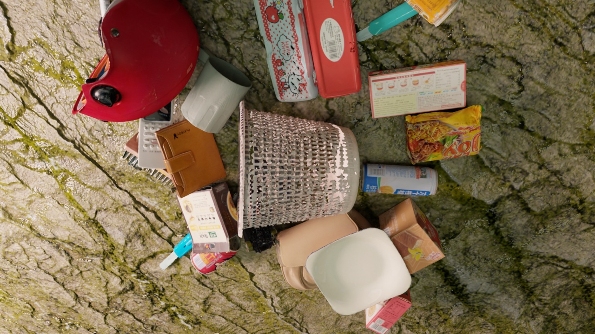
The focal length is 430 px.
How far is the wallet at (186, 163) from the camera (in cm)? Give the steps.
Edge pixels: (177, 122), (203, 187)
Real span: about 12.8 cm
Span in pixels = sqrt((203 - 177)^2 + (187 - 122)^2) = 70 px
Depth = focal length * real span / span in pixels = 430 * 12.8 / 70 = 78.6 cm
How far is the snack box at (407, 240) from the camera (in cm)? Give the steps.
Edge pixels: (394, 206), (432, 263)
Real span: about 13.3 cm
Span in pixels = sqrt((432 - 394)^2 + (263 - 206)^2) = 69 px
Depth = focal length * real span / span in pixels = 430 * 13.3 / 69 = 82.9 cm
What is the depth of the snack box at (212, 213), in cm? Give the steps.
Edge pixels: (203, 188), (221, 252)
Real span: about 13.1 cm
Span in pixels = sqrt((221 - 203)^2 + (252 - 188)^2) = 66 px
Depth = focal length * real span / span in pixels = 430 * 13.1 / 66 = 85.3 cm
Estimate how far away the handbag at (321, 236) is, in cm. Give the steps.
Edge pixels: (354, 209), (288, 283)
Real span: about 19.8 cm
Span in pixels = sqrt((354 - 288)^2 + (283 - 209)^2) = 99 px
Depth = focal length * real span / span in pixels = 430 * 19.8 / 99 = 86.0 cm
